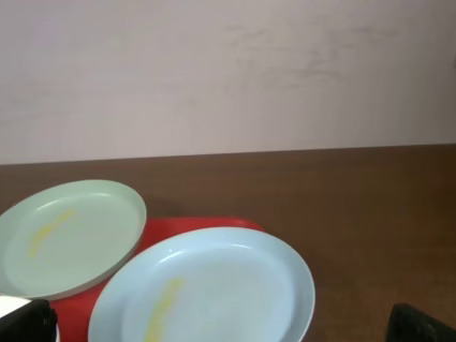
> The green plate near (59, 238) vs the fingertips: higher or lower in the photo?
higher
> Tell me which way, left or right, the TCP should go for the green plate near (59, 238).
left
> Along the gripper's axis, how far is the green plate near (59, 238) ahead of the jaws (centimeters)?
~28 centimeters
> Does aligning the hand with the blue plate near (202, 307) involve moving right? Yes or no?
no
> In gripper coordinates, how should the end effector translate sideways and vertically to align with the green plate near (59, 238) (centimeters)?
left by 19 centimeters, down by 15 centimeters
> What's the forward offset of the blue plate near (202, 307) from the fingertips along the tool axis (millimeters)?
~167 millimeters
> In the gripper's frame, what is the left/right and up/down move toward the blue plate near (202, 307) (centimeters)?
left by 2 centimeters, down by 15 centimeters
